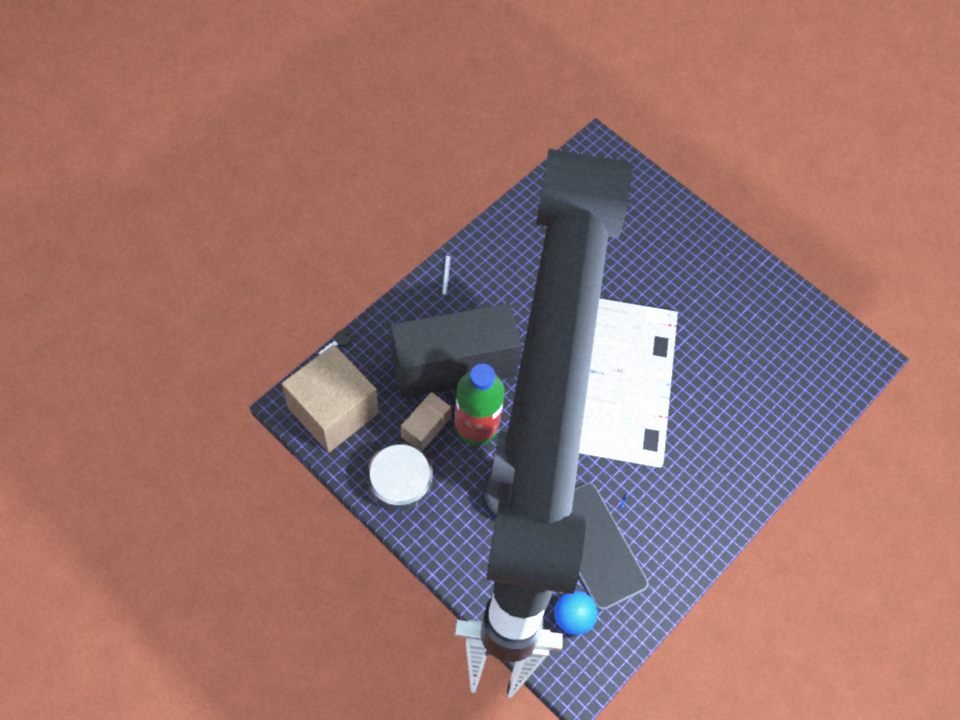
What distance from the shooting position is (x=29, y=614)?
2066 millimetres

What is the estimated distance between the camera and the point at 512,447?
1199mm

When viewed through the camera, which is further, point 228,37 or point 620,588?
point 228,37

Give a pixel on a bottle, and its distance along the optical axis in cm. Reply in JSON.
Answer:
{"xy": [478, 405], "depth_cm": 131.6}

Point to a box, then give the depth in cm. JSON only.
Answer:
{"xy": [426, 421], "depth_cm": 138.9}

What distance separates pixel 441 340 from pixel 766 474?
47.6 centimetres

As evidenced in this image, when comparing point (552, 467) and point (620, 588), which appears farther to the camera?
point (620, 588)

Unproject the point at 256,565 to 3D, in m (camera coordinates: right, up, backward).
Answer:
(-0.453, -0.416, -2.132)

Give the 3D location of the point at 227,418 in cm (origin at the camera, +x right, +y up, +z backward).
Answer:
(-54.4, -12.6, -227.1)

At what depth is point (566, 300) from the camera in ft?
2.621

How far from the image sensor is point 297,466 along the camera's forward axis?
2.231m

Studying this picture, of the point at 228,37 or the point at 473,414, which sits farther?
the point at 228,37

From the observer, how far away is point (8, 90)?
8.631 feet

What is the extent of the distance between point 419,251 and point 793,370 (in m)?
1.180

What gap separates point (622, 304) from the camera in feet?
4.975

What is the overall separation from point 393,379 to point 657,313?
15.36 inches

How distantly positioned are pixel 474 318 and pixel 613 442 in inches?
9.90

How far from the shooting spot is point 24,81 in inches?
104.16

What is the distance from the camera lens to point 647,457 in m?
1.413
